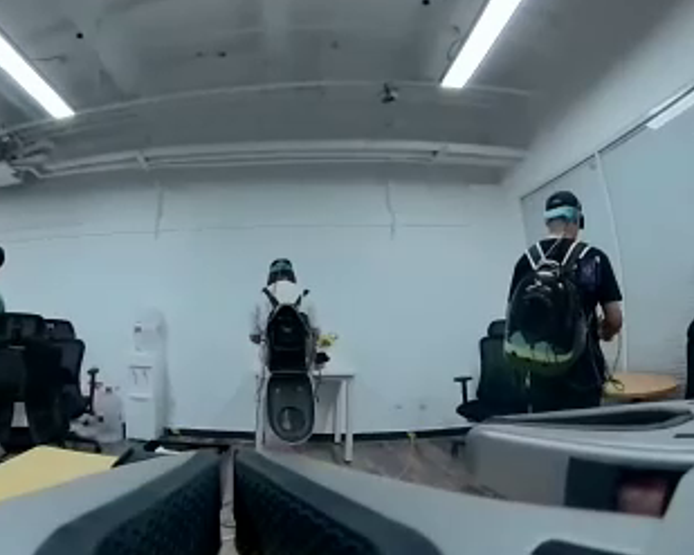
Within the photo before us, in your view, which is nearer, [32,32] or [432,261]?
[32,32]

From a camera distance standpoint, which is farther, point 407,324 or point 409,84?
point 407,324

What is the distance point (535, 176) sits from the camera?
140.60 inches

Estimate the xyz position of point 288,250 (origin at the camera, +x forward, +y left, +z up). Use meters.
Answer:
(3.346, 0.561, 0.269)

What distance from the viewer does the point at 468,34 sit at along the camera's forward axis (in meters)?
2.12

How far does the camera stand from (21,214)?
2.73m

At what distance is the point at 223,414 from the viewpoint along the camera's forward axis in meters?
2.97

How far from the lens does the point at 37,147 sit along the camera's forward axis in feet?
7.88

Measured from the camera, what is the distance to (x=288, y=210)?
3.42 metres

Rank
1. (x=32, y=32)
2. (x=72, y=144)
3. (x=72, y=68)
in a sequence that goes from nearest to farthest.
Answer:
(x=32, y=32), (x=72, y=68), (x=72, y=144)

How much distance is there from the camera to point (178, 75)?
113.50 inches

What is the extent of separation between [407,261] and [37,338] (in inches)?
127.66

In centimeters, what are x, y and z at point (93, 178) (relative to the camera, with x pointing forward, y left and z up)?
(301.6, 273.4, 118.1)

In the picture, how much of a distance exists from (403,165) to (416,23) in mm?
1413

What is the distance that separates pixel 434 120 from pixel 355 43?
4.048ft

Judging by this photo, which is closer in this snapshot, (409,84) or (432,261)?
(409,84)

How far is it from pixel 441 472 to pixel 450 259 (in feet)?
6.74

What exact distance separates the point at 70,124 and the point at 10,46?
1.62 meters

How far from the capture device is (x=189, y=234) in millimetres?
3154

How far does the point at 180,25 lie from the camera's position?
92.68 inches

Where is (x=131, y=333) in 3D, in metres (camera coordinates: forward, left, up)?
(2.859, 2.082, -0.562)

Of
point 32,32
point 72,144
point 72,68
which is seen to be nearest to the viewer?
point 32,32

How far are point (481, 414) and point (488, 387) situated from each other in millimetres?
418
